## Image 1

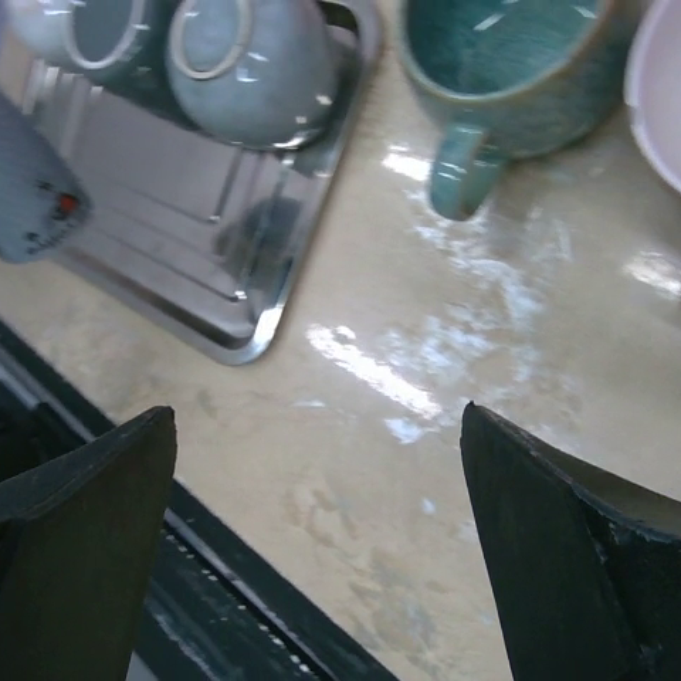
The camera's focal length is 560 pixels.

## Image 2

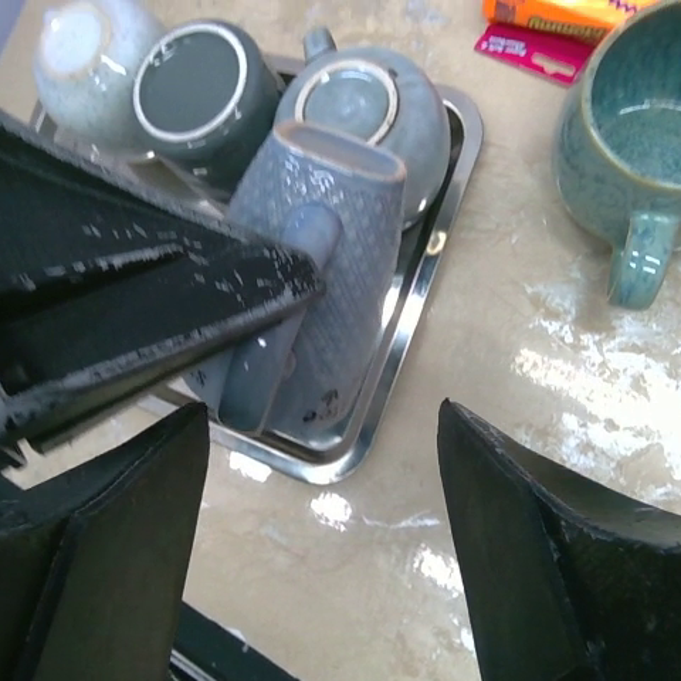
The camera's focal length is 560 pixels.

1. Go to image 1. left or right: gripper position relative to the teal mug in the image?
left
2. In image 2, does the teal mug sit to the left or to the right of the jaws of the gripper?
right
